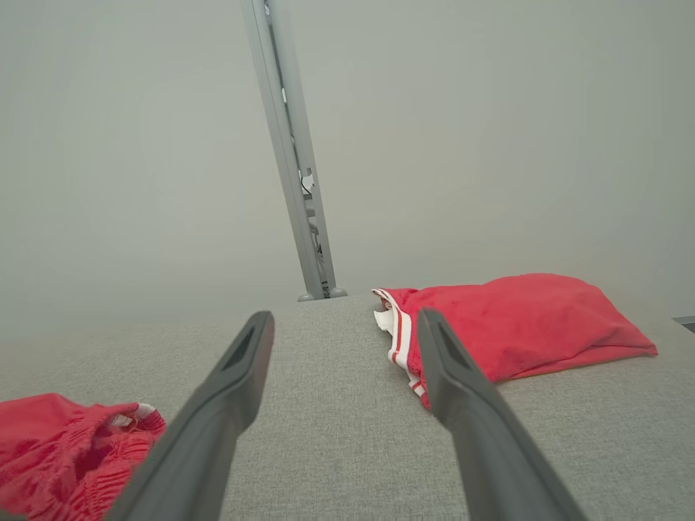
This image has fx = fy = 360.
The point at (31, 306) has a depth from the camera of 785 mm.
distance from the point at (441, 52) to the garment seen at (36, 441) is roughly 709 mm
Subtracting the depth of the point at (75, 336) from that of the point at (441, 52) gives 143 mm.
Measured from the camera, the point at (426, 168) is 688 mm away.
Given the point at (570, 40) and the garment seen at (36, 441), the farther one from the lens is the point at (570, 40).
Looking at the point at (128, 392) and the point at (38, 490), the one further back is the point at (128, 392).
distance from the point at (75, 336) to the point at (31, 306) is roughly 468 mm
